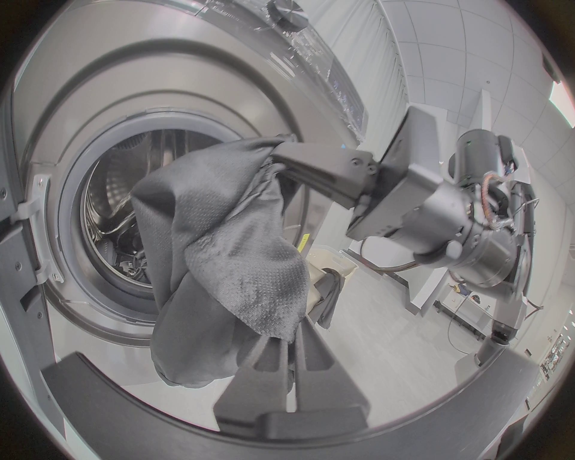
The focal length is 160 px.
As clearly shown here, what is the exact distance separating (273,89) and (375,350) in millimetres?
1128

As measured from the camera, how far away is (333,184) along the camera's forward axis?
0.314ft

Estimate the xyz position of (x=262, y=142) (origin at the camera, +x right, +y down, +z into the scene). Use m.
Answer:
(-0.019, -0.064, 0.105)

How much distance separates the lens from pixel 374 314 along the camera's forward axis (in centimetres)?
104.6

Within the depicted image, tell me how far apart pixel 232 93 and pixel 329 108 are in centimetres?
16.0

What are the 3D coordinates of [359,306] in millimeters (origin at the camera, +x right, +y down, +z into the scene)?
(561, 603, 1081)

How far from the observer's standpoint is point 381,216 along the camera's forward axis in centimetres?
7.8

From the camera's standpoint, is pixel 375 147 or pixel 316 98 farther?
pixel 375 147

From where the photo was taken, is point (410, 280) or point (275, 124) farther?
point (410, 280)

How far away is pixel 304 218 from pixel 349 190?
0.223 m

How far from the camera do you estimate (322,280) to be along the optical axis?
0.569 metres

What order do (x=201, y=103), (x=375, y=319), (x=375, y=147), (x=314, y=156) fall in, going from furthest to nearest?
(x=375, y=147)
(x=375, y=319)
(x=201, y=103)
(x=314, y=156)

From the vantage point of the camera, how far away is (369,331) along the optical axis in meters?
0.818

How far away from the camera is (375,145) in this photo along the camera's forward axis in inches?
61.94

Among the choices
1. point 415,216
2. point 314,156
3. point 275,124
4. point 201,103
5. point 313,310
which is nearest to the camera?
point 415,216

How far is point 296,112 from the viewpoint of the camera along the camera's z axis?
7.23 inches

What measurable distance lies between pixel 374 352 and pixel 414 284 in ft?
4.743

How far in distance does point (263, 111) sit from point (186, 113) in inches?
3.70

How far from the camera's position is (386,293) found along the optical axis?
153.8 centimetres

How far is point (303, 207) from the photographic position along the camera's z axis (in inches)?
11.80

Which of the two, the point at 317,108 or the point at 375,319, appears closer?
the point at 317,108

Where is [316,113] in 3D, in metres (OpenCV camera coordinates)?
(0.045, -0.179, 0.204)

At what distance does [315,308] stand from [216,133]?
0.627 m
